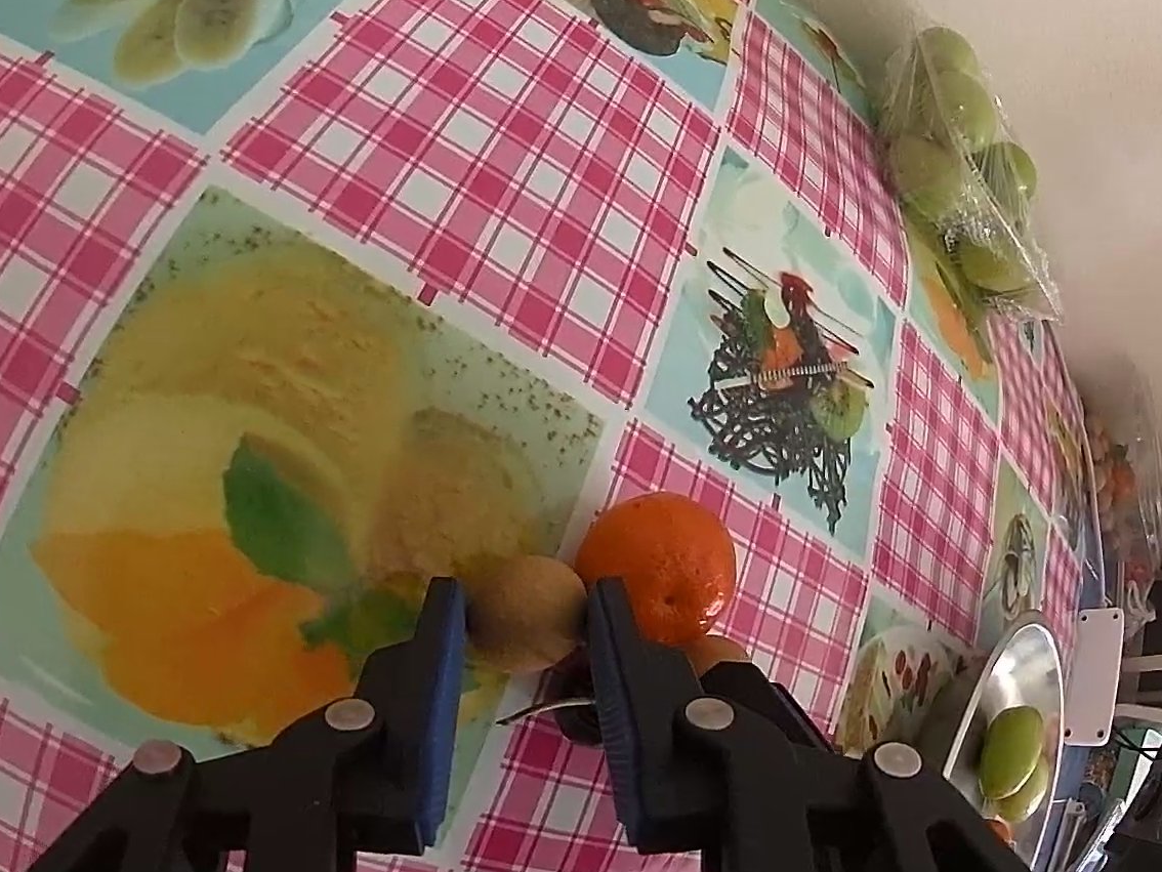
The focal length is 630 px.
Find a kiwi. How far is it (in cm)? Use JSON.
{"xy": [523, 617], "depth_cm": 12.2}
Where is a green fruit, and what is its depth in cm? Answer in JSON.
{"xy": [1008, 745], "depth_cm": 22.4}
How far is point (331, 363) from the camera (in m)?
0.131
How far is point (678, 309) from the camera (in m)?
0.182
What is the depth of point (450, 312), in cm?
14.6
